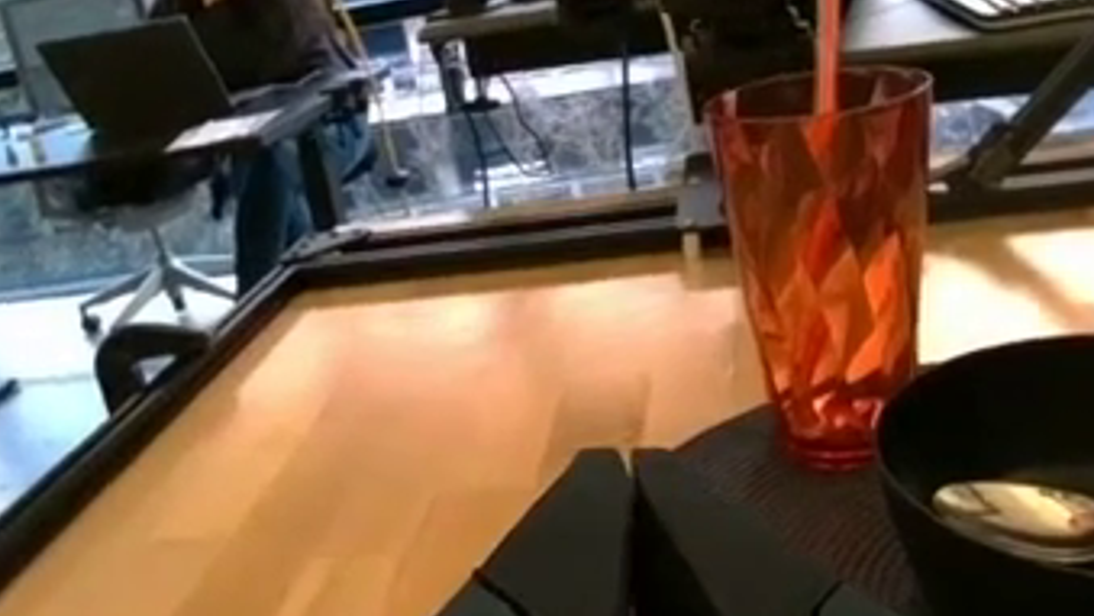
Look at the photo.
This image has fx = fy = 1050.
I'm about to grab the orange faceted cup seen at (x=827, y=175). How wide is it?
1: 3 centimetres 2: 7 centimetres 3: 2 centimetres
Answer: 2
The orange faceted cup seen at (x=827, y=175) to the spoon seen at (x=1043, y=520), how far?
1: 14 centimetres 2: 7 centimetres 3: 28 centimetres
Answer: 1
